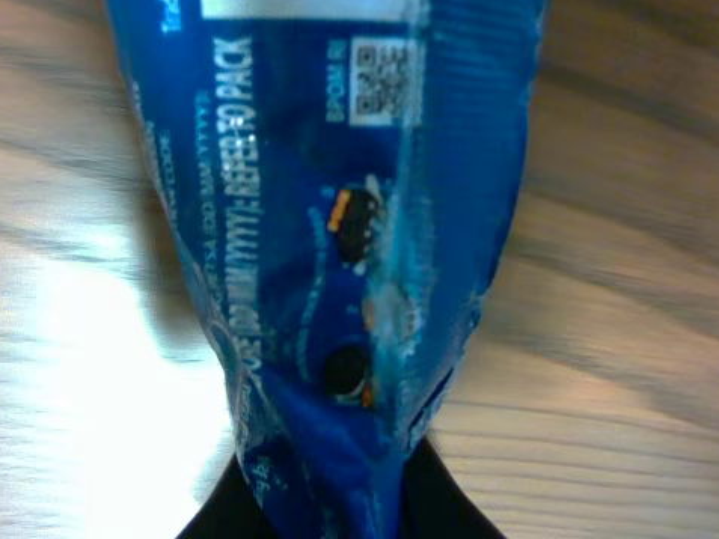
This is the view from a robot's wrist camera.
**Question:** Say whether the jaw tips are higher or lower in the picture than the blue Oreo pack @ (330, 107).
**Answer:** lower

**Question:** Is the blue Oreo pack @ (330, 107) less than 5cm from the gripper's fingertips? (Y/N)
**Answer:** N

